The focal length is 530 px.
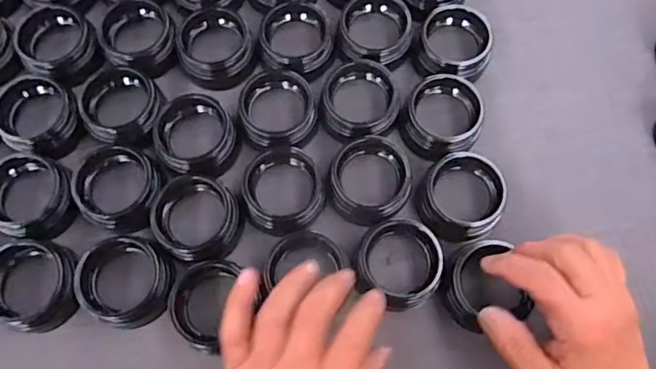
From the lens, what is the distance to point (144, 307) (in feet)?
1.322

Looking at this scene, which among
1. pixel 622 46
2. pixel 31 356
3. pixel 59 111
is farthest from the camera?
pixel 622 46

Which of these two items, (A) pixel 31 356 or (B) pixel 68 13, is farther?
(B) pixel 68 13

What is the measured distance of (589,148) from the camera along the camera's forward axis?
1.468 feet

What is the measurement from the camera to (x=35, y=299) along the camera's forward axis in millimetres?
401

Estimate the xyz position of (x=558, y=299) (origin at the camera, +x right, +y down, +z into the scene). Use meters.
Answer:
(0.143, 0.071, 0.331)

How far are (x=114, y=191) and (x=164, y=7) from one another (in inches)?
7.11

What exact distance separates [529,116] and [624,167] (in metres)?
0.087

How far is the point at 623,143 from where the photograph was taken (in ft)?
1.484

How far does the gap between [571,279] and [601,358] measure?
0.049m

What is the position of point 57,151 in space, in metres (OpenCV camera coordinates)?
(-0.226, -0.027, 0.447)

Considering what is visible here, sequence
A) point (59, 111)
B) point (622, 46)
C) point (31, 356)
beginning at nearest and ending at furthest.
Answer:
point (31, 356), point (59, 111), point (622, 46)

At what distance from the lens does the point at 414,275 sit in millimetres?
415

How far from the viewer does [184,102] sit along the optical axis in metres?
0.430

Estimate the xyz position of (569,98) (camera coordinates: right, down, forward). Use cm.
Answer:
(21.3, -7.6, 47.0)

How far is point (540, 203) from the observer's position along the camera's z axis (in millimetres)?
453

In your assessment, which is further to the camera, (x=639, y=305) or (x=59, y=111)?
(x=59, y=111)

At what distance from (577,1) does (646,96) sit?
120mm

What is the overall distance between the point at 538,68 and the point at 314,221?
251 millimetres

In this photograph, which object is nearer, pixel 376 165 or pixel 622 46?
pixel 376 165

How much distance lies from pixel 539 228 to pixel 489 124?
10.2 cm

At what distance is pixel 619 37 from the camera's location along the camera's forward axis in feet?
1.666

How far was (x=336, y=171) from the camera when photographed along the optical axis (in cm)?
41.6
